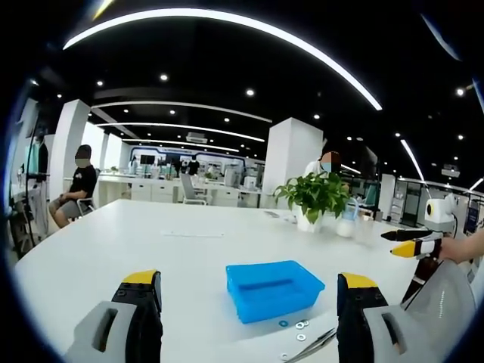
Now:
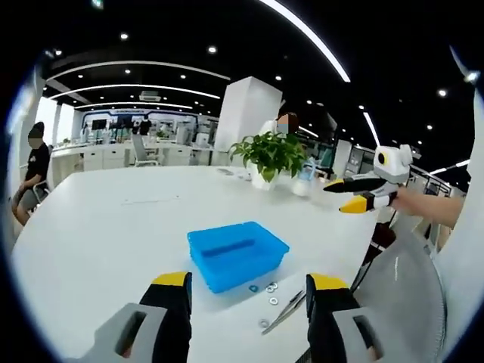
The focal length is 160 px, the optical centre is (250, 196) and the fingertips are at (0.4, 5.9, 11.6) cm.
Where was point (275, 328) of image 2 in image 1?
[296, 362]
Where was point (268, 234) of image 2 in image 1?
[306, 273]
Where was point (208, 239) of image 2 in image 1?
[246, 274]
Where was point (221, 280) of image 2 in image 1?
[251, 311]
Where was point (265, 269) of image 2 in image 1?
[299, 306]
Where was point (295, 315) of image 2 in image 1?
[320, 352]
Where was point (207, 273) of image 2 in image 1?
[240, 304]
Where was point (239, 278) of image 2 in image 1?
[270, 312]
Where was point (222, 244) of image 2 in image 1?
[260, 281]
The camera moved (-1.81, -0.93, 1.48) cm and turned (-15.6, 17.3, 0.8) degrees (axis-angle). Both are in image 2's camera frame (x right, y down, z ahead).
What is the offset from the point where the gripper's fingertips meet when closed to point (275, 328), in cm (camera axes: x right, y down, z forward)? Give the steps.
Same point in image 1: (296, 362)
Lens distortion: too large to triangulate
Depth by eye ≈ 17.4 cm
Right of the camera ≈ 3.7 cm
Down from the camera ≈ 19.5 cm
Offset = (right, down, depth) - fingertips = (3.7, 19.5, 17.4) - (0.4, 5.9, 11.6) = (3.3, 13.6, 5.8) cm
Would the fingertips close on that exact spot? no
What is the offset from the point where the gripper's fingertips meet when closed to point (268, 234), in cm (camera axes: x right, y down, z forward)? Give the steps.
Same point in image 1: (306, 273)
Lens distortion: too large to triangulate
Depth by eye ≈ 34.5 cm
Right of the camera ≈ 4.0 cm
Down from the camera ≈ 8.4 cm
Offset = (right, down, depth) - fingertips = (4.0, 8.4, 34.5) - (0.4, 5.9, 11.6) = (3.6, 2.5, 22.9) cm
Would the fingertips close on that exact spot? no
